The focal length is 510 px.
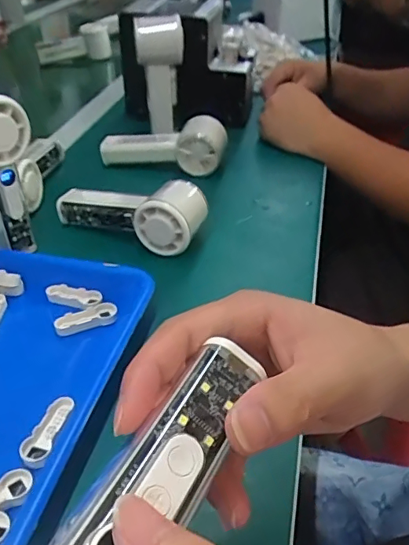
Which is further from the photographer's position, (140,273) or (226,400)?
(140,273)

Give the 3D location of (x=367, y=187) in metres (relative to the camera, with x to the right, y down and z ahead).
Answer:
(0.212, -0.111, 0.670)

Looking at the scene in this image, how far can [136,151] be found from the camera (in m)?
0.65

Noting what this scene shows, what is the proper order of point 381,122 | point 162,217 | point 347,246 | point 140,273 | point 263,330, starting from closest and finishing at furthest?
point 263,330
point 140,273
point 162,217
point 347,246
point 381,122

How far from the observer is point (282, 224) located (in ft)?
1.87

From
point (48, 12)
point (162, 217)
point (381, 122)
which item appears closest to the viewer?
point (162, 217)

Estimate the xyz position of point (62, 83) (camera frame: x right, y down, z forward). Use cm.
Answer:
(-32.0, -42.4, 117.1)

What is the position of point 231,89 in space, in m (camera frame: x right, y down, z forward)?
(0.040, -0.264, 0.752)

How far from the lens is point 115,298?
1.412ft

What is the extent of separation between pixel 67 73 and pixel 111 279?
32.98 inches

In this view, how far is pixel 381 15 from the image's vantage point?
4.714 ft

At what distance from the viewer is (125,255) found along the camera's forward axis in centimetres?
51.9

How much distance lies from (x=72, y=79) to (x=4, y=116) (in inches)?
31.23

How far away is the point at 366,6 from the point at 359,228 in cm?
105.6

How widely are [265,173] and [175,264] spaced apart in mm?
216

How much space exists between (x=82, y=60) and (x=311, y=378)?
108.0 cm

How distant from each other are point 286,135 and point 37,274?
398 mm

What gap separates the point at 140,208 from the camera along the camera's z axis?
484 mm

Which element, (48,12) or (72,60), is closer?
(72,60)

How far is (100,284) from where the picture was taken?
17.30 inches

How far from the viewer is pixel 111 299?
1.417 ft

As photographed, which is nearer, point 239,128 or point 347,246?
point 347,246

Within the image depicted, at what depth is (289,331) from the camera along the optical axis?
21.2 cm
